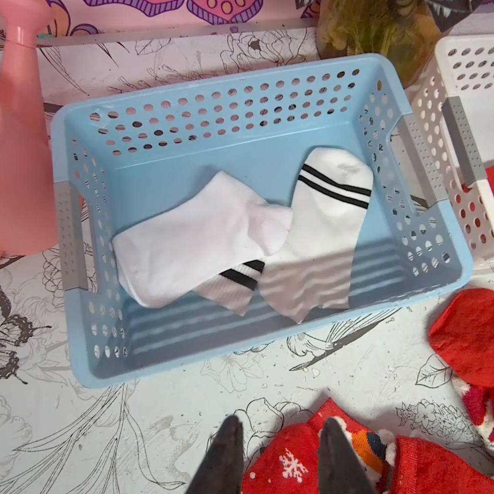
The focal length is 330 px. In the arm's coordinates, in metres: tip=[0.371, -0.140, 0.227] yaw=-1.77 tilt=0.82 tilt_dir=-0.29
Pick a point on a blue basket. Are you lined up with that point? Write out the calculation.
Blue basket: at (142, 146)
Where the gripper would land if lowered vertically: (260, 395)
Gap right in the image: about -0.121 m
Gap up in the image: about 0.214 m
Image right, in the arm's axes = (cos(yaw), sin(yaw)) = (cos(-1.77), sin(-1.77)) = (-0.198, -0.980)
Image up, in the arm's axes = (-sin(yaw), cos(yaw)) = (0.980, -0.198)
Move = gap right * image right + gap up * image up = -0.121 * (-0.198, -0.980) + 0.214 * (0.980, -0.198) = (0.234, 0.076) m
Target = tip + move = (0.371, -0.140) + (0.234, 0.076) = (0.605, -0.064) m
Distance to move = sqrt(0.234^2 + 0.076^2) = 0.246 m
Lined up (within 0.02 m)? 0.246 >= 0.02, so no
